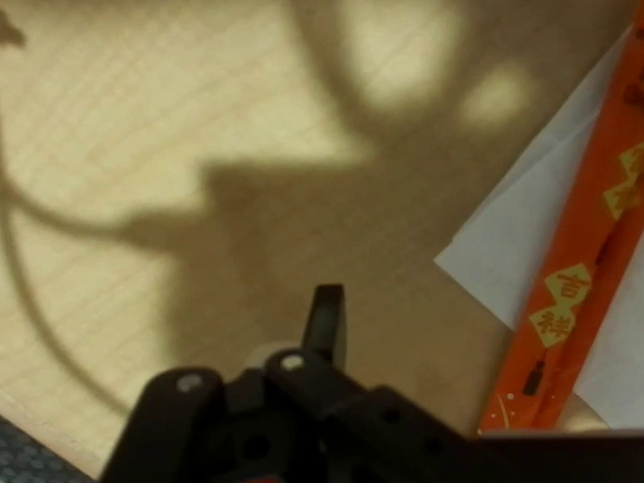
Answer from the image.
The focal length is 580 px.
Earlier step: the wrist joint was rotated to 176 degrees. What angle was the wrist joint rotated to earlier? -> The wrist joint was rotated to 176 degrees.
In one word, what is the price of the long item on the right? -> Unknown
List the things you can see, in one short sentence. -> I can see a black gripper, a wooden tabletop, white paper, a long red-orange wrapper and a bit of dark grey floor.
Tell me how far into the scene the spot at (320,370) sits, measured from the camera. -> 11.3cm
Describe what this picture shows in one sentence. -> A black robot gripper is over a pale wood-grained table with shadows across it, and a red-orange wrapper with Chinese characters lies on white paper at the right.
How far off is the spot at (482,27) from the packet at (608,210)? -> 6.7cm
